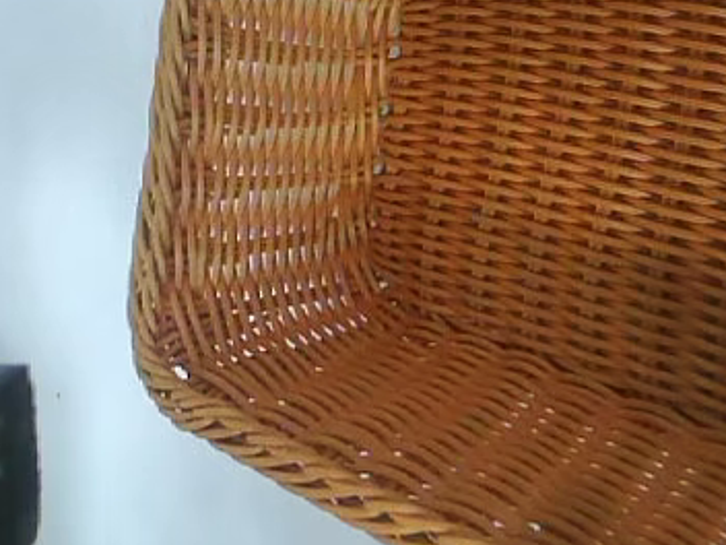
What's the distance to the point at (62,172) from the camera position? Answer in a sentence. It's 20.9 in away.
How far is the basket at (285,110) from me, looking through this camera? Answer in a sentence. The depth is 13.8 in.
Estimate depth: the point at (85,275). Tell me briefly. Roughly 20.6 in.
